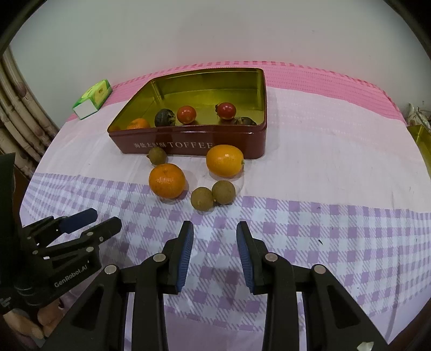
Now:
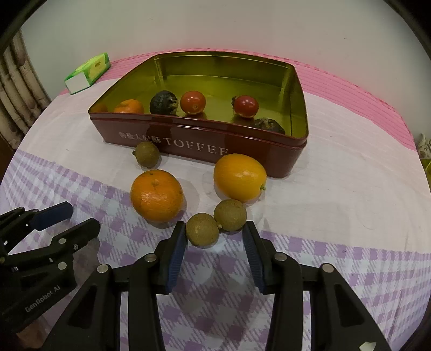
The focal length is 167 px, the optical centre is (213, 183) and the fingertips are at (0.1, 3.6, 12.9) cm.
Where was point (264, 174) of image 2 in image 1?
[241, 154]
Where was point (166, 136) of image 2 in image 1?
[169, 141]
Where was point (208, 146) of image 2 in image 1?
[198, 143]
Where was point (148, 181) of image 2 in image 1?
[160, 170]
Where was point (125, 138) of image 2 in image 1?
[139, 147]
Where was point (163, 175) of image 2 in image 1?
[169, 166]
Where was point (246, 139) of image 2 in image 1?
[227, 134]
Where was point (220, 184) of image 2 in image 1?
[211, 167]
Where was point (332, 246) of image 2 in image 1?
[306, 203]
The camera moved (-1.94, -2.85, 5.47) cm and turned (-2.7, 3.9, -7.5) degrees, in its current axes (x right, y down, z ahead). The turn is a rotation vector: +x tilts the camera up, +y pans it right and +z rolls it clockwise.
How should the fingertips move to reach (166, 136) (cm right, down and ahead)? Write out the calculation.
In image 1: (169, 141)
Lens distortion: small
With the camera's turn undone = (169, 141) rotated by (2.7, -3.9, 7.5) degrees = (163, 125)
Disparity in y = 125 - 136 = -11 px
Pixels from centre = 125 - 183 = -58 px
Depth = (focal length · move down - pixels from centre · move ahead) / disparity = (167 · (-2.85) - (-58) · 5.47) / (-11) = (-475.95 - (-317.26)) / (-11) = -158.69 / (-11) = 14.4 cm
Right of the camera ≈ -4.4 cm
Down from the camera ≈ -4.3 cm
Offset = (right, down, depth) - fingertips = (-4.4, -4.3, 14.4) - (0.1, 3.6, 12.9) = (-4.5, -7.9, 1.5) cm
If I closed now, would that point be between the fingertips? no
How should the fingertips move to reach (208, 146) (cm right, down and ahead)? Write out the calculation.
In image 1: (198, 143)
Lens distortion: small
With the camera's turn undone = (198, 143) rotated by (2.7, -3.9, 7.5) degrees = (192, 132)
Disparity in x = 192 - 208 = -16 px
Pixels from centre = 192 - 213 = -21 px
Depth = (focal length · move right - pixels from centre · move ahead) / disparity = (167 · (-1.94) - (-21) · 5.47) / (-16) = (-323.98 - (-114.87)) / (-16) = -209.11 / (-16) = 13.1 cm
Right of the camera = (x - centre x) · depth / focal length = (208 - 213) · 13.1 / 167 = -0.4 cm
Down from the camera = (y - centre y) · depth / focal length = (146 - 183) · 13.1 / 167 = -2.9 cm
Offset = (right, down, depth) - fingertips = (-0.4, -2.9, 13.1) - (0.1, 3.6, 12.9) = (-0.5, -6.5, 0.2) cm
If I closed now, would that point be between the fingertips? no
